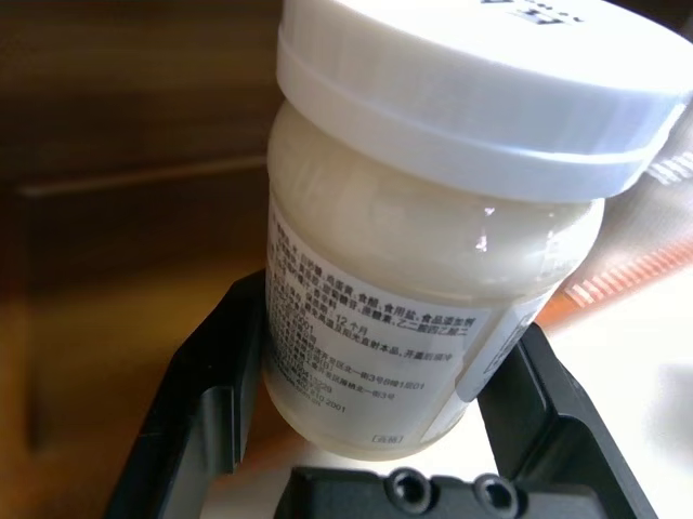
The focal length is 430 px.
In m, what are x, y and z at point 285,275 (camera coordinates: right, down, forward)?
(-0.009, 0.002, 0.066)

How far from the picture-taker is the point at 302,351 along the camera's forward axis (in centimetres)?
7.2

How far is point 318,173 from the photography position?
5.6cm

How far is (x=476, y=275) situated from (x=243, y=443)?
1.98 inches

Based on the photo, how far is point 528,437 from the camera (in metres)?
0.072

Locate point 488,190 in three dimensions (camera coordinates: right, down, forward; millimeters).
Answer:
(17, -8, 49)

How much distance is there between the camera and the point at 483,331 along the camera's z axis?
62 millimetres

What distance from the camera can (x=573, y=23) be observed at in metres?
0.058

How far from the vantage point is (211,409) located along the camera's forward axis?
6.8 cm

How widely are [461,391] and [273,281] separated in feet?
0.123

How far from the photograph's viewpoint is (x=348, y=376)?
0.069 metres

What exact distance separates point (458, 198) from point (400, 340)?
0.022 m

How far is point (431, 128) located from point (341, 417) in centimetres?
5.5

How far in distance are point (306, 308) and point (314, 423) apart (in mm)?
31

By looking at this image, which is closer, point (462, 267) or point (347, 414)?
point (462, 267)

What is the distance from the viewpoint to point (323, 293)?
0.061 meters

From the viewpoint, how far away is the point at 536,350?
0.076m

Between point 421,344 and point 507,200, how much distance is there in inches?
0.92

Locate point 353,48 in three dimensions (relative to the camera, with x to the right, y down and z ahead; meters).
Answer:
(0.001, -0.024, 0.048)

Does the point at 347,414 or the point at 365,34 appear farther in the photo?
the point at 347,414

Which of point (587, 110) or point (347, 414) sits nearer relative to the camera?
point (587, 110)
